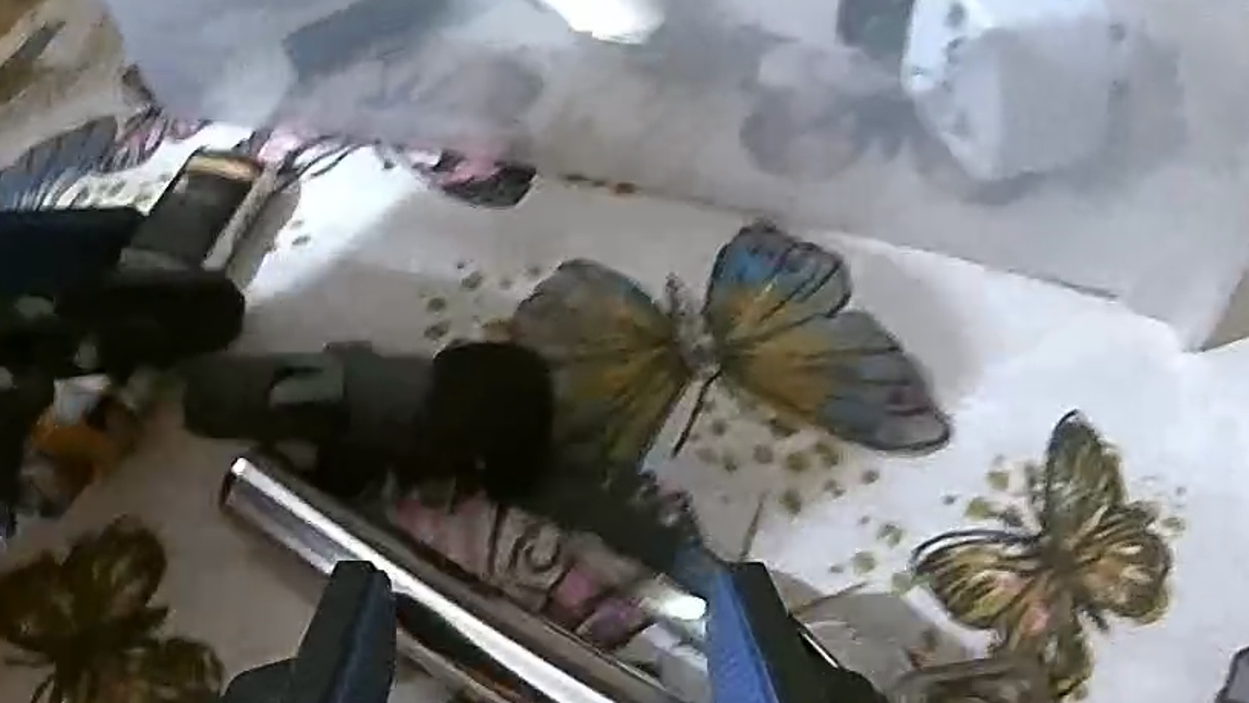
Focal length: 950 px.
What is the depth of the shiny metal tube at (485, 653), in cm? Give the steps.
True size ≈ 1.4 cm
Edge pixels: (462, 693), (515, 606)
Size in pixels = √((515 − 462)² + (693 − 606)²) = 102 px
Distance from the camera = focal length × true size / size in pixels = 950 × 1.4 / 102 = 13.0 cm
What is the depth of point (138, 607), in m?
0.15
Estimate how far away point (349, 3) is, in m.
0.17
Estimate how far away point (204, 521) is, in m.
0.15
